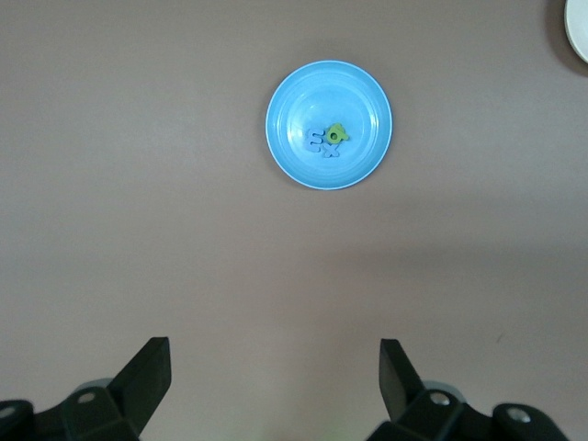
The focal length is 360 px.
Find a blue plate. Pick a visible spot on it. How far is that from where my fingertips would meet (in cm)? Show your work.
Where the fingertips would meet: pixel (274, 359), depth ≈ 16.4 cm
Blue plate: pixel (325, 94), depth ≈ 56.9 cm
Forward = object depth − fingertip depth = 56.9 − 16.4 = 40.5 cm
Right of the fingertips ≈ 5.6 cm
Down from the fingertips ≈ -27.1 cm
Total distance = √(forward² + right² + down²) = √(40.5² + 5.6² + (-27.1)²) = 49.1 cm
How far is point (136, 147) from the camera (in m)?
0.60
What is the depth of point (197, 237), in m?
0.62
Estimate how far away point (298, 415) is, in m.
0.68
